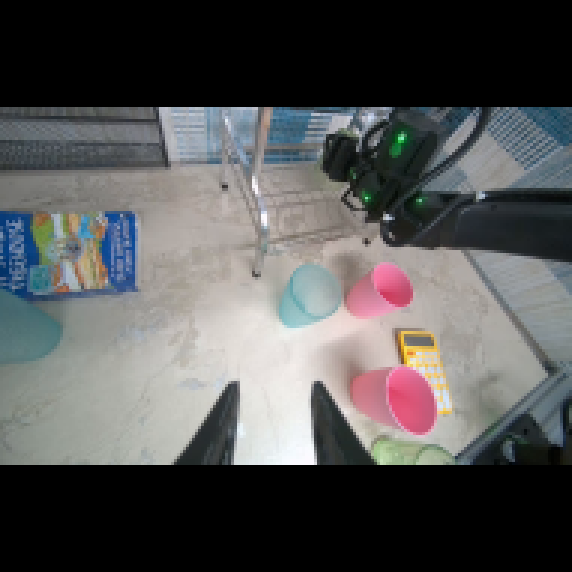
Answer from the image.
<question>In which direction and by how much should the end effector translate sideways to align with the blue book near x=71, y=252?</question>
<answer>0.317 m left.</answer>
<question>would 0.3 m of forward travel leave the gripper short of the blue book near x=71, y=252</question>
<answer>No.</answer>
